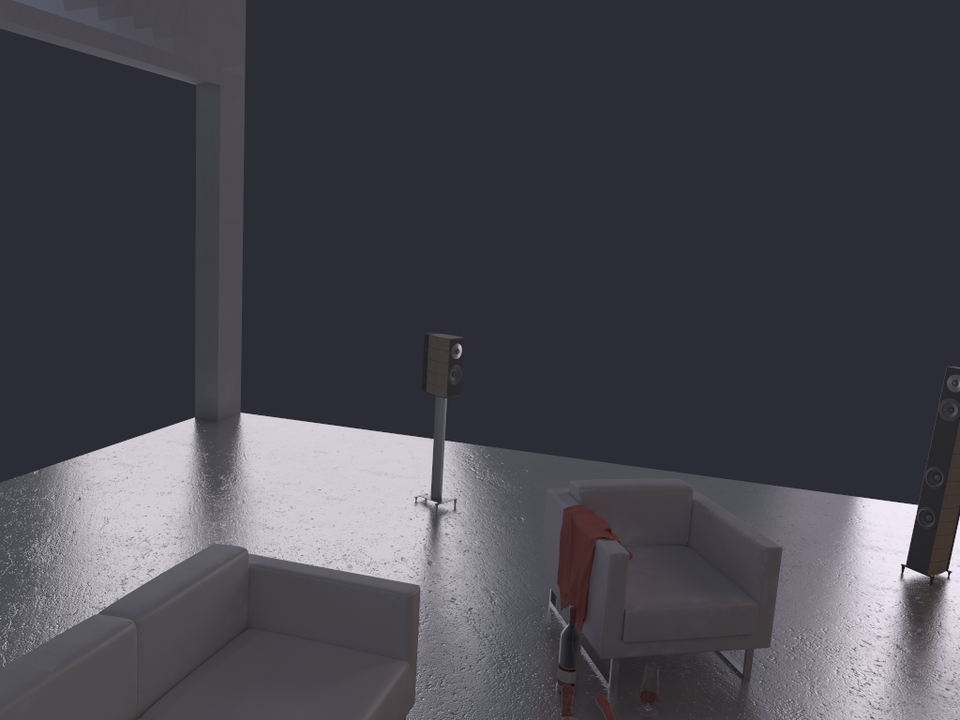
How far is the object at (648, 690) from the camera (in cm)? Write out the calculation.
Edges: (651, 663), (647, 717)
Actual size ≈ 25.9 cm
Size in pixels = √((651 - 647)² + (717 - 663)²) = 54 px
Focal length ≈ 830 px
Depth = focal length · actual size / size in pixels = 830 · 25.9 / 54 = 398.1 cm
